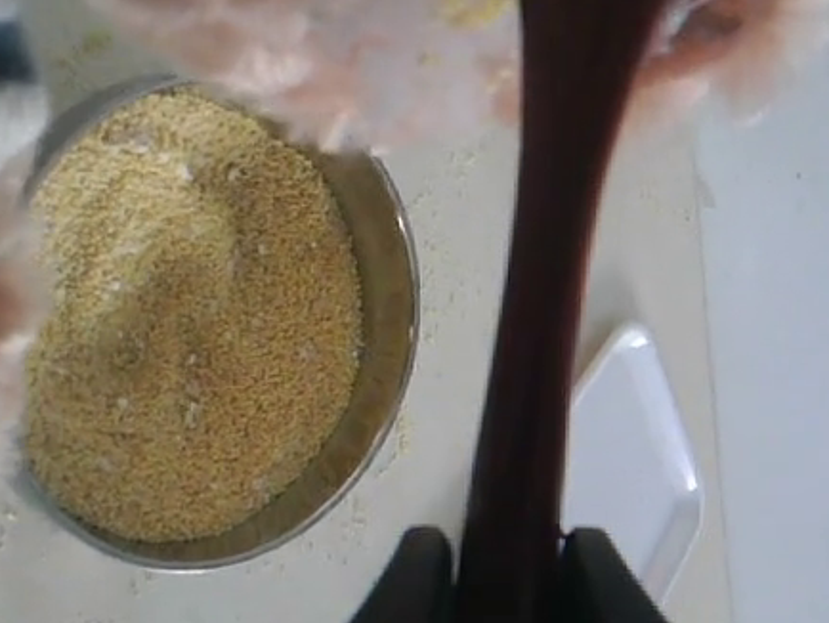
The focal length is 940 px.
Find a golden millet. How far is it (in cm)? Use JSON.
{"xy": [193, 371], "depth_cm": 29.1}
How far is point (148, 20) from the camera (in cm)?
11.2
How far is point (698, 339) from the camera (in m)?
0.641
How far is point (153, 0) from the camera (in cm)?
10.9
